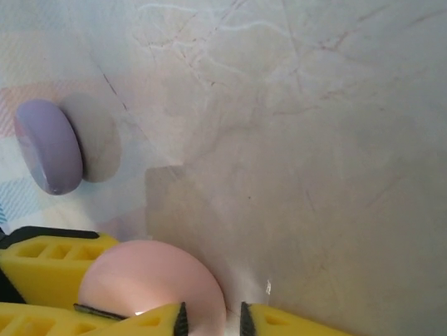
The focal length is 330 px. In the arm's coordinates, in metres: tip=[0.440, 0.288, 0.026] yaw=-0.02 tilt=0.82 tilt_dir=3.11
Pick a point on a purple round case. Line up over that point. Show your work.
Purple round case: pixel (49, 146)
Going straight down, the gripper lands at: (212, 320)
Gap right in the picture ≈ -0.106 m
Gap up in the picture ≈ 0.030 m
Picture right, in the arm's axes = (cos(yaw), sin(yaw)) = (cos(-0.02), sin(-0.02)) = (1.000, -0.020)
Picture up, in the arm's axes = (-sin(yaw), cos(yaw)) = (0.020, 1.000)
Move = gap right × picture right + gap up × picture up = -0.106 × (1.000, -0.020) + 0.030 × (0.020, 1.000) = (-0.105, 0.032) m
Goal = tip + move = (0.440, 0.288) + (-0.105, 0.032) = (0.335, 0.320) m
Distance to move = √((-0.105)² + 0.032²) = 0.110 m
Already lined up (within 0.02 m)? 0.110 ≥ 0.02, so no
